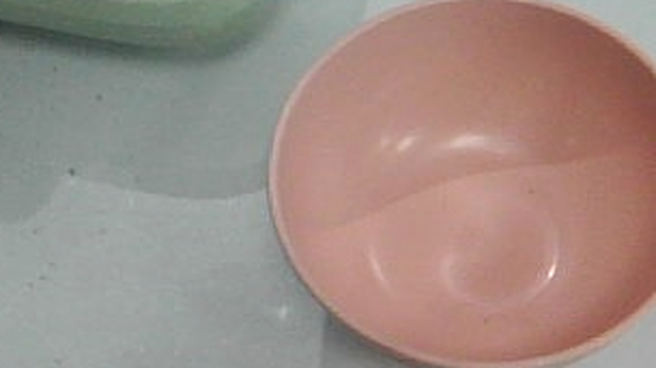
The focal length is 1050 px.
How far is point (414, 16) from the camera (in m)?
0.33
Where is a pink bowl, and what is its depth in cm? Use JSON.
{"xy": [485, 171], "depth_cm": 36.7}
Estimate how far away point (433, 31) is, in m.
0.34
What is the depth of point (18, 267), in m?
0.36
